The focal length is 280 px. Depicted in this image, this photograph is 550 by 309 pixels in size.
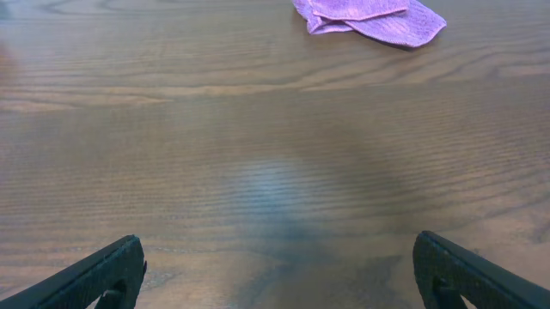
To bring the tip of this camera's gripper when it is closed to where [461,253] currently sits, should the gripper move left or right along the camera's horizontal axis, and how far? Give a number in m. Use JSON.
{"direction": "right", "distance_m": 0.051}

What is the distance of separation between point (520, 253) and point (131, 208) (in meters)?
0.293

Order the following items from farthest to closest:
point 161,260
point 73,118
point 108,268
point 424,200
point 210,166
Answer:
point 73,118, point 210,166, point 424,200, point 161,260, point 108,268

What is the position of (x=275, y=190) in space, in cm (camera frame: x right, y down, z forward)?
(0.2, 3.1, 23.2)

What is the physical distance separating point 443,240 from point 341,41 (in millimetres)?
325

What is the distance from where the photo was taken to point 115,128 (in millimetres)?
281

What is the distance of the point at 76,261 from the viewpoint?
20.3 centimetres

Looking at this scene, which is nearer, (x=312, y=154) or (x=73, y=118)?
(x=312, y=154)

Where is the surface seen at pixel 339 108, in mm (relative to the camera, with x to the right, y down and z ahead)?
(69, -46, 285)

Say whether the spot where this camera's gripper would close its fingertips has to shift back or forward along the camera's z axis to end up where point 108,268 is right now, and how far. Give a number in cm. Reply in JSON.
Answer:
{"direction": "back", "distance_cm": 1.8}

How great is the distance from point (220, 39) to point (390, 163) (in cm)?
27.0

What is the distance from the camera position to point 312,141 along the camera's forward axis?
0.262 meters

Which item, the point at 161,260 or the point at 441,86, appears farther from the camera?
the point at 441,86

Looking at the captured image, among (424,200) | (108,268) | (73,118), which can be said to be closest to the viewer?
(108,268)

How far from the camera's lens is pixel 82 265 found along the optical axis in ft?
0.236

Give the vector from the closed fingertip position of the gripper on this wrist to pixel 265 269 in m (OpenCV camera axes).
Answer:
(-0.005, 0.047, 0.100)

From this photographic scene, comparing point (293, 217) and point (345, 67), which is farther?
point (345, 67)

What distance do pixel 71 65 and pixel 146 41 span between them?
0.316 ft

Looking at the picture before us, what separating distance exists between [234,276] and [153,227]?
7.5 centimetres

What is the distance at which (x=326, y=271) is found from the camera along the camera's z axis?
0.632 feet

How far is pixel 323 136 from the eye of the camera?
10.41 inches

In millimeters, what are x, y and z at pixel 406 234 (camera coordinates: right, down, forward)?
(99, 60, 206)

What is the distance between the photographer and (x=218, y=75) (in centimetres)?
32.5

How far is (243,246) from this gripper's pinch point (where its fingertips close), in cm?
11.8

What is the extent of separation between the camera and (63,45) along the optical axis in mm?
377

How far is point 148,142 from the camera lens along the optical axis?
0.268m

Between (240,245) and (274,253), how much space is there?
26 mm
